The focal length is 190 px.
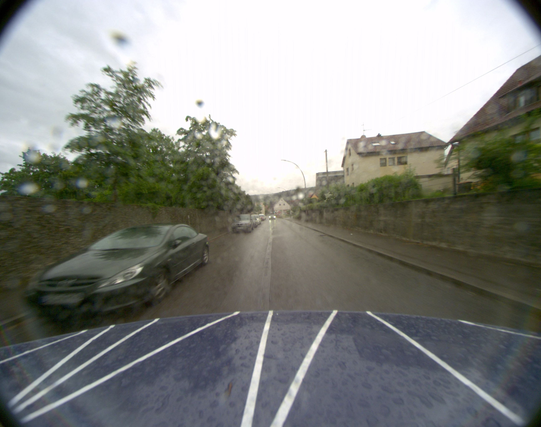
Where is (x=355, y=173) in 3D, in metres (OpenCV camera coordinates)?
(12.29, -6.20, 27.89)

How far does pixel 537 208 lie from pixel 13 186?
48.0 meters

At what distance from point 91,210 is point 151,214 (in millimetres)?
2881

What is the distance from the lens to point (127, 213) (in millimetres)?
8331

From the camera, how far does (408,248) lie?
24.3ft

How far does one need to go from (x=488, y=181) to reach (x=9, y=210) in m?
12.6

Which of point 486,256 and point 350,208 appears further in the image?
point 350,208

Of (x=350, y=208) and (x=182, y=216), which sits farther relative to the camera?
(x=350, y=208)

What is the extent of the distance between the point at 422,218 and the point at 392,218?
1.82m

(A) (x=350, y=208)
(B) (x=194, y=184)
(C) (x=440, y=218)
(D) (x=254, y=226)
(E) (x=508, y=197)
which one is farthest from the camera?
(D) (x=254, y=226)

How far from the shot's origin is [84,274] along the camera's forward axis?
2.86 metres

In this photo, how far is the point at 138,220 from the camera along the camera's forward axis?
892 cm

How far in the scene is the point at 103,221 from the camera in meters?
7.09

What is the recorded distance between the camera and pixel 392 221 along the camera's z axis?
9112 millimetres

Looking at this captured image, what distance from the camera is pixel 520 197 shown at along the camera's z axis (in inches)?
193

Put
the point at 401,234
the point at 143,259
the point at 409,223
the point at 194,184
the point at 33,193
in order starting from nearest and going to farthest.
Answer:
the point at 143,259 → the point at 409,223 → the point at 401,234 → the point at 194,184 → the point at 33,193

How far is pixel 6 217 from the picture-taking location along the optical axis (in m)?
4.51

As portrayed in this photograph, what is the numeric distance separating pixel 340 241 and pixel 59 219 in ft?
36.9

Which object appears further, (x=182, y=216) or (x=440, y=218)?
(x=182, y=216)

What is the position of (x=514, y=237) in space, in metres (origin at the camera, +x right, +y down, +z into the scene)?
(5.76, 0.52, 4.50)

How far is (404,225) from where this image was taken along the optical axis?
8.27 metres

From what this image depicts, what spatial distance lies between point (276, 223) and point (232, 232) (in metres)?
17.2

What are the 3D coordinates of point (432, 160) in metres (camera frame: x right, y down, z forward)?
(20.62, -7.08, 24.34)
